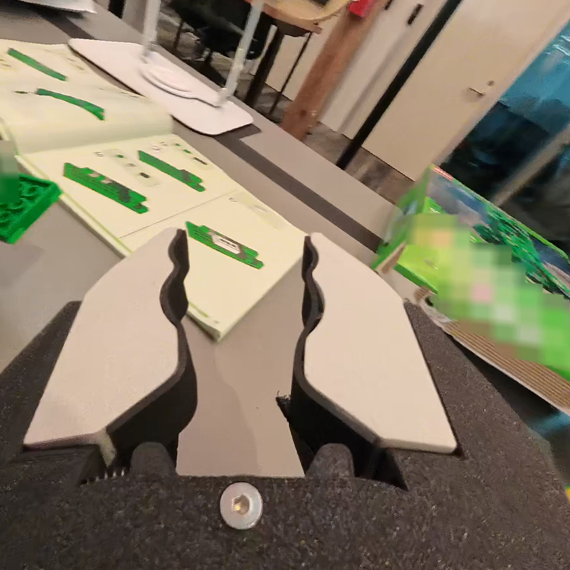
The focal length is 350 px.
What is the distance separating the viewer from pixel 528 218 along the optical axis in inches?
112.59

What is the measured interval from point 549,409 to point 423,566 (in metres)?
0.39

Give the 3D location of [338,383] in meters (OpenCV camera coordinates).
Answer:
(0.010, 0.019, 0.074)

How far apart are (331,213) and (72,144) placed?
28.6cm

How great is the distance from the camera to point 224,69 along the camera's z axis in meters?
3.24

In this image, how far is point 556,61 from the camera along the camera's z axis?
3038 mm

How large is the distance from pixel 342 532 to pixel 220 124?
477mm

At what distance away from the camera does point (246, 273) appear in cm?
27.1

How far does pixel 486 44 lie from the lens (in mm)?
3012

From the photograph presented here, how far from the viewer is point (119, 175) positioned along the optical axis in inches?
10.65

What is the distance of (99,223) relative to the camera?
8.85 inches

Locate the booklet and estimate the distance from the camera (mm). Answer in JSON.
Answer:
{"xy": [142, 176], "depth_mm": 284}

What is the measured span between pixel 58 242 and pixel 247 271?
0.432 ft

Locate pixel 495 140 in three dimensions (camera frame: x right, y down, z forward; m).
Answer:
(1.884, -1.354, 3.419)

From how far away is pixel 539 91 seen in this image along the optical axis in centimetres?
316.1
